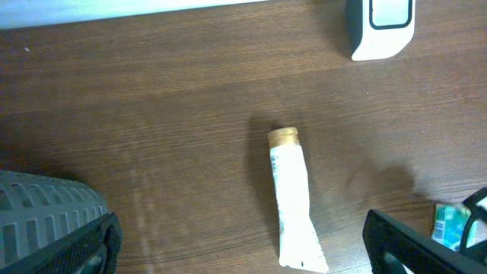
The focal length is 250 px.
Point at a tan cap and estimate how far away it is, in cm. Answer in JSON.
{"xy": [283, 136], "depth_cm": 38.3}
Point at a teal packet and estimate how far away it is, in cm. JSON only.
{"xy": [452, 214], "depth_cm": 41.7}
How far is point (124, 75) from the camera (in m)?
0.420
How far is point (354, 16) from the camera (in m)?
0.427
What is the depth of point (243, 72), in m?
0.436
